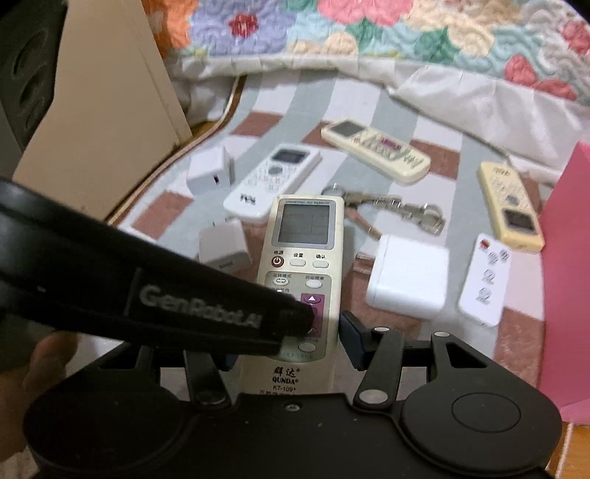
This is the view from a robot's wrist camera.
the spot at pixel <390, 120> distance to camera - 33.8 centimetres
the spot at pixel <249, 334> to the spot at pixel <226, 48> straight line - 44.0 centimetres
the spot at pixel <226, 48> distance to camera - 33.0 centimetres
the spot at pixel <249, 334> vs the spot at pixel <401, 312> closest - The spot at pixel <249, 334>
